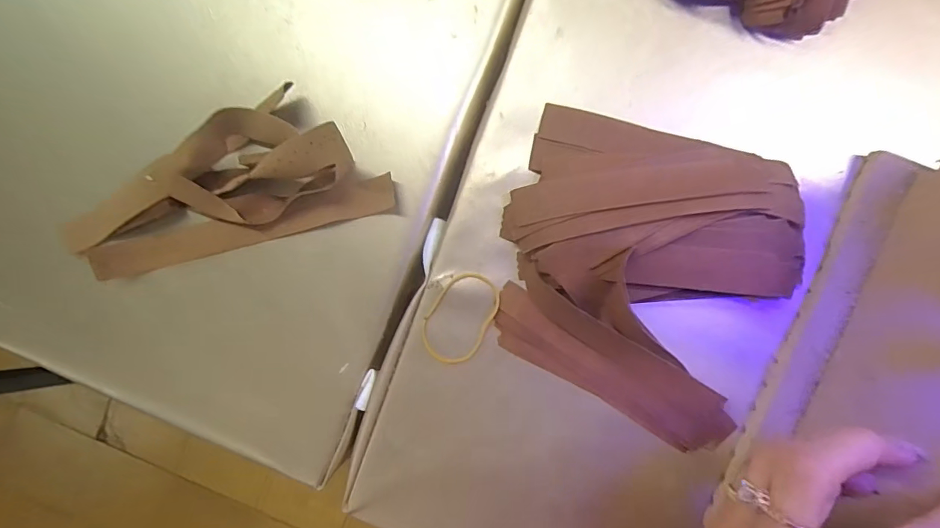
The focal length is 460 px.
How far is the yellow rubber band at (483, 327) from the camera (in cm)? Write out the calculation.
Endpoints: (483, 275), (435, 360)
True size ≈ 5.2 cm
Apparent size = √((483 − 435)² + (360 − 275)²) = 98 px
Distance = focal length × true size ÷ apparent size = 460 × 5.2 ÷ 98 = 24.4 cm
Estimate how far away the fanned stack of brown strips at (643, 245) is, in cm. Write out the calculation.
Endpoints: (779, 161), (666, 444)
True size ≈ 15.2 cm
Apparent size = √((779 − 666)² + (444 − 161)²) = 305 px
Distance = focal length × true size ÷ apparent size = 460 × 15.2 ÷ 305 = 22.9 cm
